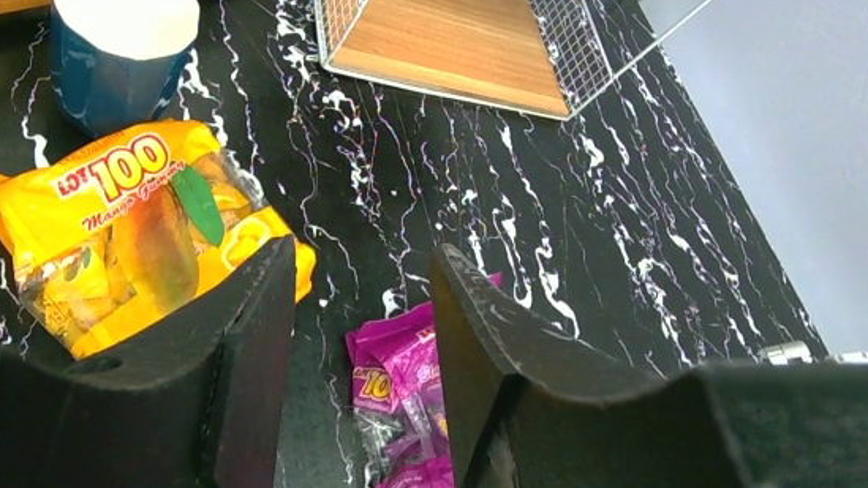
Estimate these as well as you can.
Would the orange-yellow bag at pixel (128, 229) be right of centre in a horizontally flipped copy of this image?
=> Yes.
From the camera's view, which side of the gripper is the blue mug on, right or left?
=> Left.
